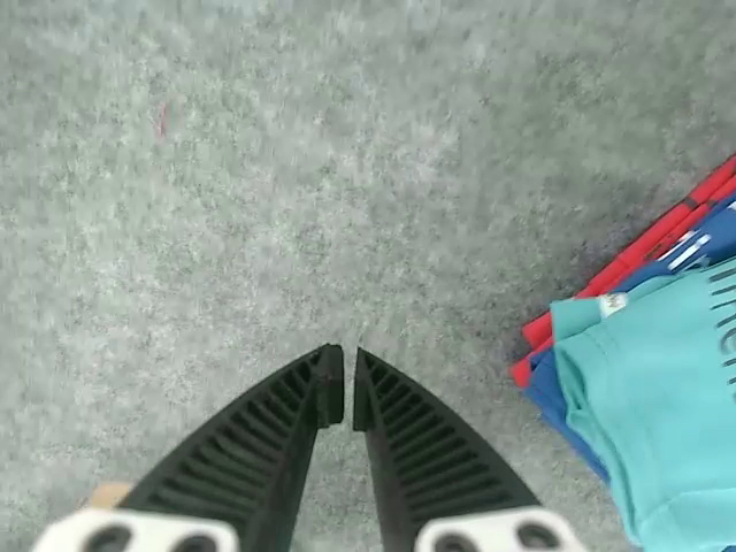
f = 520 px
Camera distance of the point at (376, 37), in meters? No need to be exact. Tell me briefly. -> From where the picture was taken, the point at (376, 37) is about 0.21 meters away.
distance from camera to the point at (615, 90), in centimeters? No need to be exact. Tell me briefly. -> The point at (615, 90) sits 22 centimeters from the camera.
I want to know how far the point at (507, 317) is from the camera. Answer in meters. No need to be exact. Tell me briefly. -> Seen from the camera, the point at (507, 317) lies at a depth of 0.25 meters.
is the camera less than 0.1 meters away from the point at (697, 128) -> no
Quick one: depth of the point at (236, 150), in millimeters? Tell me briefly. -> The point at (236, 150) has a depth from the camera of 219 millimeters.
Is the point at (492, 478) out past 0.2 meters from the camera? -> no
